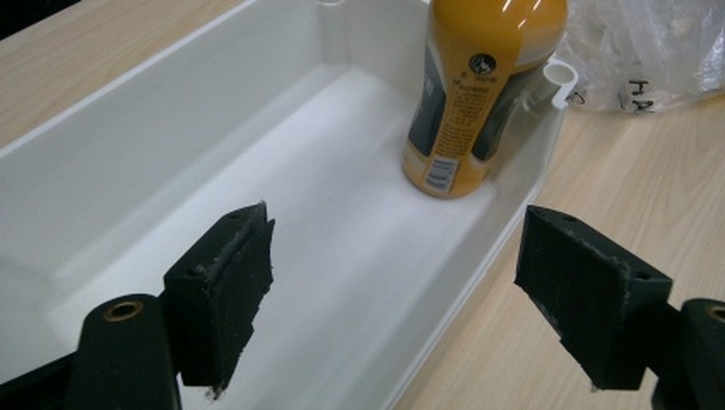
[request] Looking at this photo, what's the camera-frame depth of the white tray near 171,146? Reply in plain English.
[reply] Roughly 244 millimeters.
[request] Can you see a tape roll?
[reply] No
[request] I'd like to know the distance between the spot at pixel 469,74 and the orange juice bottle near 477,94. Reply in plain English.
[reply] Roughly 14 millimeters.
